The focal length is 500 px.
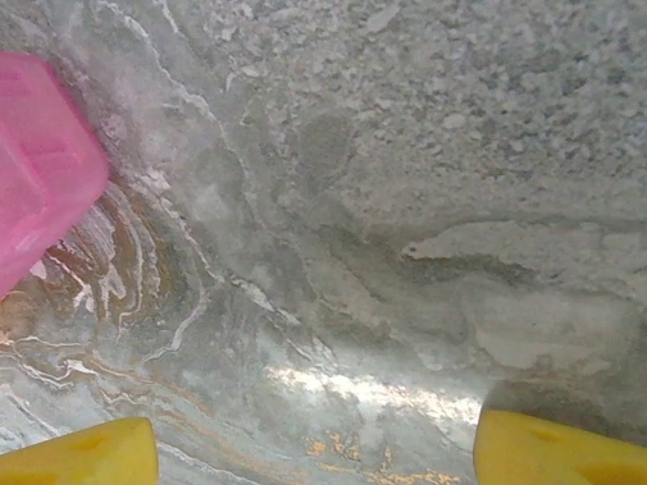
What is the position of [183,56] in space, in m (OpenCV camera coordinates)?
(-0.028, -0.037, 0.099)

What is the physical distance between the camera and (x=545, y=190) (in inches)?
3.13

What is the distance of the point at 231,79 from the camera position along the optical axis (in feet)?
0.314

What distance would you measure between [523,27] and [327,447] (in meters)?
0.090

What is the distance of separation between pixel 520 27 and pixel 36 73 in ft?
0.312

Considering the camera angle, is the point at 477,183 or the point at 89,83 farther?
the point at 89,83

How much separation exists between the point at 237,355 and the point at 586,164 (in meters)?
0.079

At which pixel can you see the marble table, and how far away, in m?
(438,133), 0.084 m

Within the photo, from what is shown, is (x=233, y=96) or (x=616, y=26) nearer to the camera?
(x=616, y=26)

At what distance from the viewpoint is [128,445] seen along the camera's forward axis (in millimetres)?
80

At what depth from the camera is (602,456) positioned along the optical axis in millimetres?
72

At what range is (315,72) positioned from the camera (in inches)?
3.50

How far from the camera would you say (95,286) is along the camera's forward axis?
12.6 cm

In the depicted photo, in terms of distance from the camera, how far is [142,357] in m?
0.126

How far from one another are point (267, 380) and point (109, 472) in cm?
4.3

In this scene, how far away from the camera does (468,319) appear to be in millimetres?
90

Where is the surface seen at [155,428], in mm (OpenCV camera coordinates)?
(-45, 50, 131)
